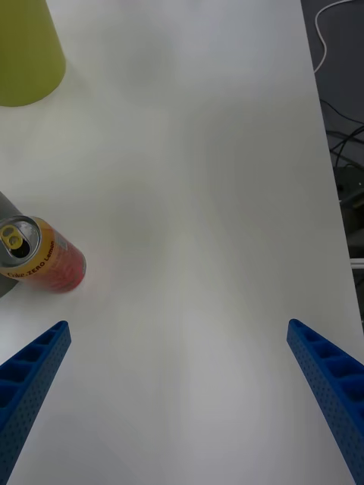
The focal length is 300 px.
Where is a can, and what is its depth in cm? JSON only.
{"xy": [34, 251], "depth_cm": 28.0}
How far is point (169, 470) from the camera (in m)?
0.326
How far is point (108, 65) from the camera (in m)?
0.515
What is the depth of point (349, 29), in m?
1.489
